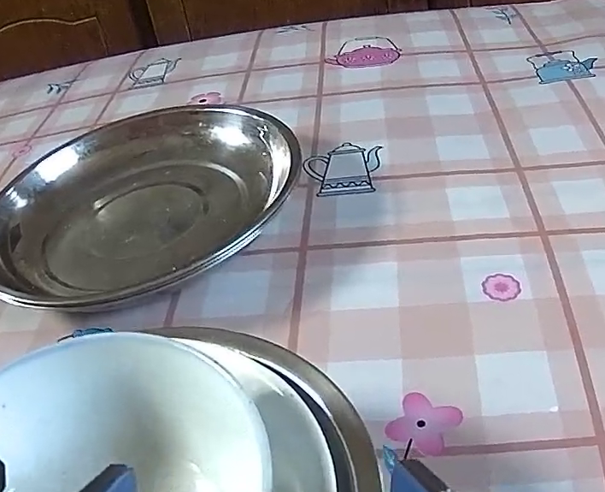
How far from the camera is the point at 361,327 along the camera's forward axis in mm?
292

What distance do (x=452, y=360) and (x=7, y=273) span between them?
0.248 meters

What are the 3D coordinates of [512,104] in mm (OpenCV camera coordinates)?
(153, -105, 440)

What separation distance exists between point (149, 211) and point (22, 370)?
203 millimetres

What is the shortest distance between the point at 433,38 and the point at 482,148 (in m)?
0.197

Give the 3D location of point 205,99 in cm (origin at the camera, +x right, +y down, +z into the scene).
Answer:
(-8.0, -12.4, 52.5)

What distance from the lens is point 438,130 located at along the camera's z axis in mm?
427

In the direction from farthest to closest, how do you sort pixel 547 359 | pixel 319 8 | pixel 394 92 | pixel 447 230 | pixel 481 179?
pixel 319 8
pixel 394 92
pixel 481 179
pixel 447 230
pixel 547 359

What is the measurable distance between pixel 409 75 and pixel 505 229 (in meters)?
0.217

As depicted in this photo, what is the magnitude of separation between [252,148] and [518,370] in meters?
0.226

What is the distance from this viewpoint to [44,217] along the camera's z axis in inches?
15.78

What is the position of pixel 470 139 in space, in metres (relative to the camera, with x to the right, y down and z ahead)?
(0.112, -0.072, 0.411)

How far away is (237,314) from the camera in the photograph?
31.2 centimetres

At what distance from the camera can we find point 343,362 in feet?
0.908

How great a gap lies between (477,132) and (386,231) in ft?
0.407

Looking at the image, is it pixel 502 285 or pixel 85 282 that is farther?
pixel 85 282

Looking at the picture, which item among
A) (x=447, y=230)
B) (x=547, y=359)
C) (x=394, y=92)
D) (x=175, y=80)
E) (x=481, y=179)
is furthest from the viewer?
(x=175, y=80)

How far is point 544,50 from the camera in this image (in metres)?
0.507

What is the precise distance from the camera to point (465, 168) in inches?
15.14

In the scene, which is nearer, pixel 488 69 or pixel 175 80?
pixel 488 69

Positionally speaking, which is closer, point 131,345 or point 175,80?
point 131,345

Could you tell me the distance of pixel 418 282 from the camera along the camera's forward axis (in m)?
0.309

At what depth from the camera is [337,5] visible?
2.500 feet
